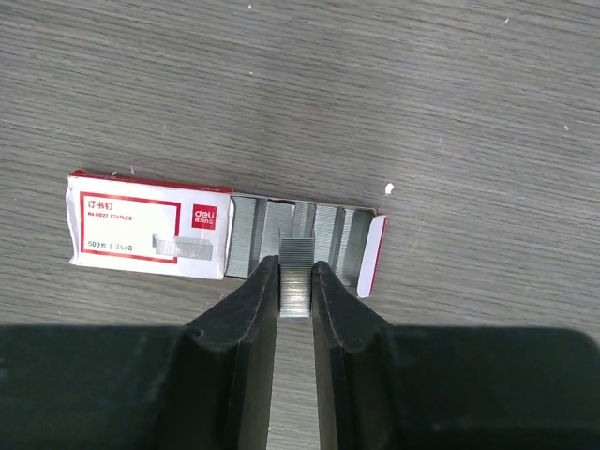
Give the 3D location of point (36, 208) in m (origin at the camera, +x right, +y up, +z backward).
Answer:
(-0.120, 0.007, -0.165)

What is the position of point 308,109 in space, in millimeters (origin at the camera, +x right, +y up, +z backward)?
(3, 50, -157)

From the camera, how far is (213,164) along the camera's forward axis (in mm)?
162

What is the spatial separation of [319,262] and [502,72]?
0.11 m

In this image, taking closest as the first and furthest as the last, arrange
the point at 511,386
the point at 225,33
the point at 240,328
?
1. the point at 511,386
2. the point at 240,328
3. the point at 225,33

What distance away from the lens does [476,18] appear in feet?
0.49

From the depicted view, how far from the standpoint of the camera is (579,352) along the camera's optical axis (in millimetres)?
33

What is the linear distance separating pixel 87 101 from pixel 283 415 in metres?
0.17

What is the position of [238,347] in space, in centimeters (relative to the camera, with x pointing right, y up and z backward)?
(-1.0, -2.0, -6.1)

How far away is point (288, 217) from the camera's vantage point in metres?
0.16

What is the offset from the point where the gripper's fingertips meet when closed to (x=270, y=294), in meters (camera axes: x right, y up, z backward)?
(-0.006, -0.003, 0.040)

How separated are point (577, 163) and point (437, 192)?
64 mm

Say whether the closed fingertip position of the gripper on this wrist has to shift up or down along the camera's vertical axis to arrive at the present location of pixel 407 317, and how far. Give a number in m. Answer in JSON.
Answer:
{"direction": "down", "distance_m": 0.027}

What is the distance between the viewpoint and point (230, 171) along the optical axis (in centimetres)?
16.2

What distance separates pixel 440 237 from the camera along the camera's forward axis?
0.17m

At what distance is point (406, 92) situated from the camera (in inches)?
6.16

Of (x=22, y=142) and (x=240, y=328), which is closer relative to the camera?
(x=240, y=328)

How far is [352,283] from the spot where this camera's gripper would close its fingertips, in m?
0.04

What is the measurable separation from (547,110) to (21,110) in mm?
228

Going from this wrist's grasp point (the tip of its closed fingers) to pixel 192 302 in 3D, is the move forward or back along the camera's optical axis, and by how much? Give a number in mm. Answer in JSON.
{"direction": "forward", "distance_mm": 25}

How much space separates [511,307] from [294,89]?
0.471 ft

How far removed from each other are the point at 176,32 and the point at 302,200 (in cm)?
8.8

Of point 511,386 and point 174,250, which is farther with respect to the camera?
point 174,250

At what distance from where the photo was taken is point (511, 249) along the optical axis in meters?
0.17

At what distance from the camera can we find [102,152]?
6.31 inches

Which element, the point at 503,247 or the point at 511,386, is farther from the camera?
the point at 503,247

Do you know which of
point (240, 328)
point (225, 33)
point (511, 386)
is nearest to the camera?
point (511, 386)
